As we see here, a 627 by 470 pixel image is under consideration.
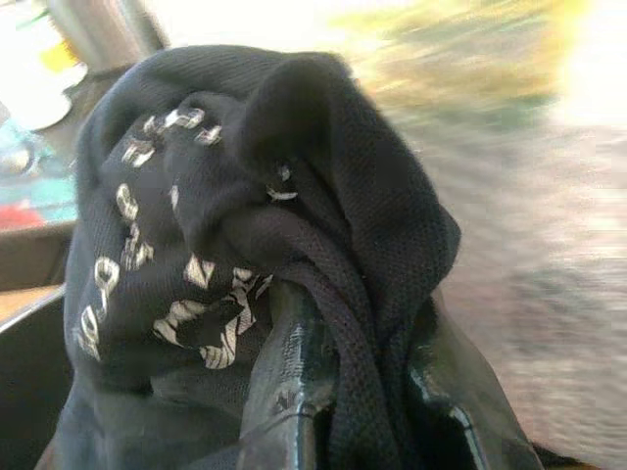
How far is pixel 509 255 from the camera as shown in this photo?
134 mm

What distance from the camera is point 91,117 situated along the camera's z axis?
0.098m

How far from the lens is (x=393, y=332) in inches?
2.45

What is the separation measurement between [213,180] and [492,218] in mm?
89

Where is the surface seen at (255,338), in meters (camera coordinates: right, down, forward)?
(-0.015, 0.024, 0.096)

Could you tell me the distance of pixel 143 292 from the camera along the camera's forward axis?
0.090 m

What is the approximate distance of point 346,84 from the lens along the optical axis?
66 mm

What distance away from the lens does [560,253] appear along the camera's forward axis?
0.436ft

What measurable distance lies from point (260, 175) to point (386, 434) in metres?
0.048

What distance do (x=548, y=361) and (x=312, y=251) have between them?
14.6cm

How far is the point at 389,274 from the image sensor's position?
6.4cm

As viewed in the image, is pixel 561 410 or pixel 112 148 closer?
pixel 112 148

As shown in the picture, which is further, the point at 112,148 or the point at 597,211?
the point at 597,211

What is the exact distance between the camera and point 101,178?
0.095m

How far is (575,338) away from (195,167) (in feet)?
0.523

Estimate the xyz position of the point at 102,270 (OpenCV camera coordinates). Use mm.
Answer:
(-51, 8, 94)

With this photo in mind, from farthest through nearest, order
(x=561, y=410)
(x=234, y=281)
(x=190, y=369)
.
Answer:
(x=561, y=410) → (x=190, y=369) → (x=234, y=281)

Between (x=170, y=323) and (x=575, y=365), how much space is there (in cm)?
16.2

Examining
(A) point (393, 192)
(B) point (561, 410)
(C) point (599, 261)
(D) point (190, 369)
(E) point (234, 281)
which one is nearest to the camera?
(A) point (393, 192)

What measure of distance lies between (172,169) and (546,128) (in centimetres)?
9.4

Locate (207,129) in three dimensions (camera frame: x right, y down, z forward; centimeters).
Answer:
(-2.3, -2.2, 8.2)

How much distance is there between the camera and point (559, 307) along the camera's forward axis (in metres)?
0.149
